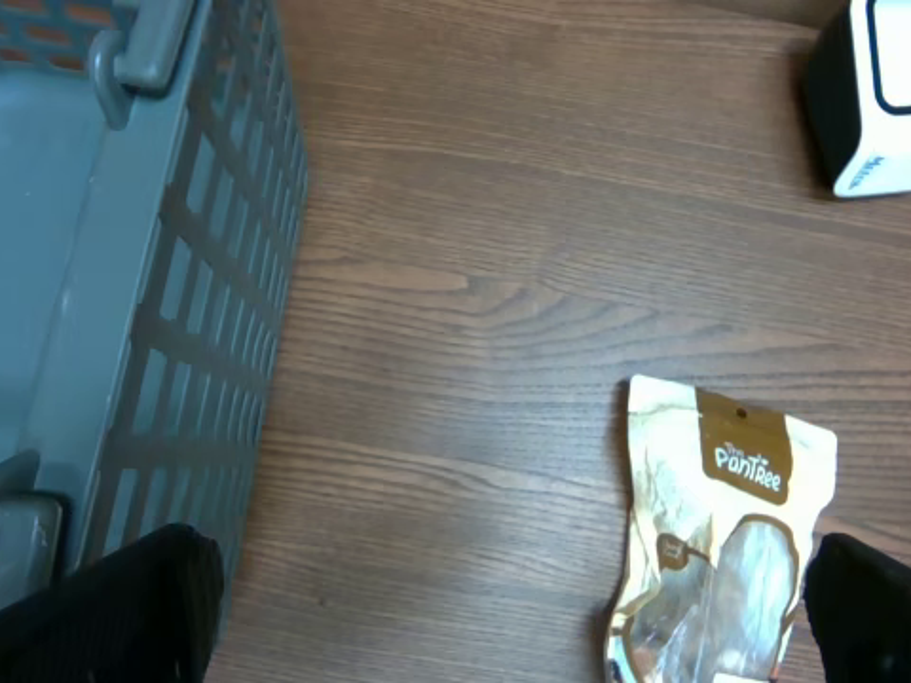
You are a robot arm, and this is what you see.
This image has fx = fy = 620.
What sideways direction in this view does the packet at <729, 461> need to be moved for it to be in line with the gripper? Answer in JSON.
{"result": "left"}
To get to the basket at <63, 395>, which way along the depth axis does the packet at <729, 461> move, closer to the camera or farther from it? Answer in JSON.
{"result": "closer"}
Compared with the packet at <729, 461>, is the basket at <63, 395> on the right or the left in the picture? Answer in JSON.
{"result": "left"}
